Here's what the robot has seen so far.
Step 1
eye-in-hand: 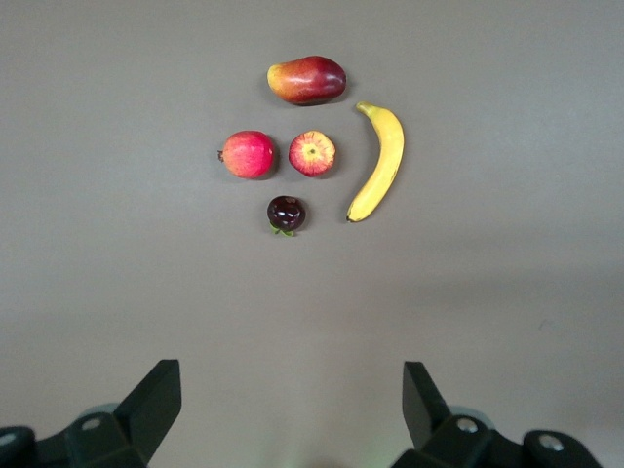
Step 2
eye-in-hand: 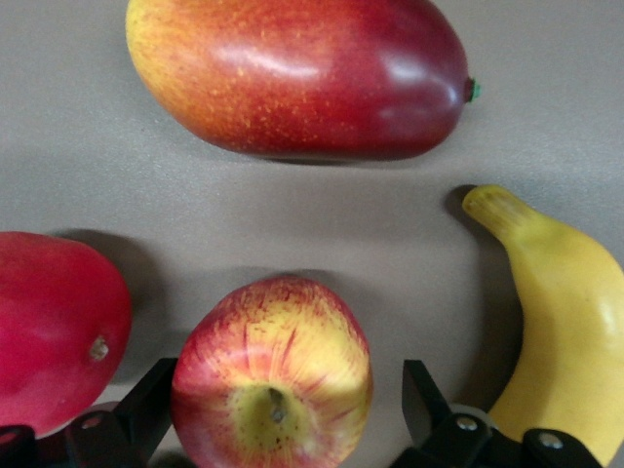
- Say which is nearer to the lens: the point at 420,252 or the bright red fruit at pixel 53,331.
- The bright red fruit at pixel 53,331.
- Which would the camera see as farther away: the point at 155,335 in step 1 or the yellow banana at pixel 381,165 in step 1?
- The point at 155,335 in step 1.
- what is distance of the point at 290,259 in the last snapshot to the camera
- 0.177m.
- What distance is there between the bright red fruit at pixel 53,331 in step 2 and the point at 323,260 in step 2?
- 0.106m.
